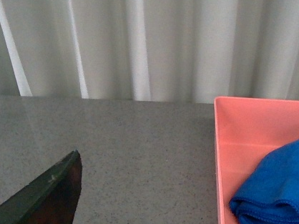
[request] You're trying to reach the blue towel at (289, 189). Move left or right?
[reply] Right, I think.
[request] How far ahead along the tool axis is the blue towel at (289, 189) from the TCP?
[reply] Estimated 187 millimetres.
